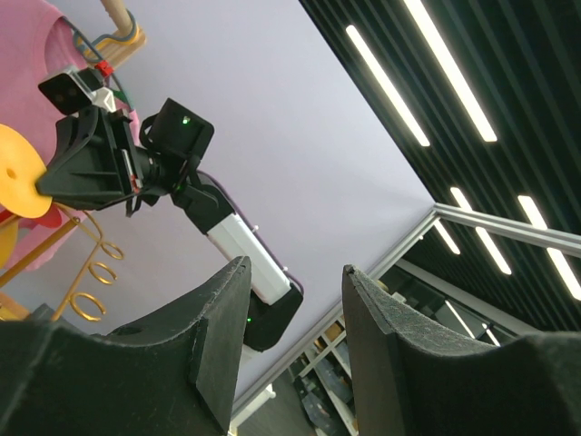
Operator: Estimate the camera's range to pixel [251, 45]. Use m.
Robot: 0.84
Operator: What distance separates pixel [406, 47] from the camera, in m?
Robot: 2.54
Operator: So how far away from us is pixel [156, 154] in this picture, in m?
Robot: 0.45
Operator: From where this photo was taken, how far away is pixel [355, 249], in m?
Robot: 1.01
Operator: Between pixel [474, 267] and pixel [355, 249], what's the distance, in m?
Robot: 3.85
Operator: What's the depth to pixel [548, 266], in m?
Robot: 3.04
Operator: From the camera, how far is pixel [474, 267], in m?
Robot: 4.27
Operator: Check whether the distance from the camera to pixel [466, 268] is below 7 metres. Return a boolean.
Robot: True
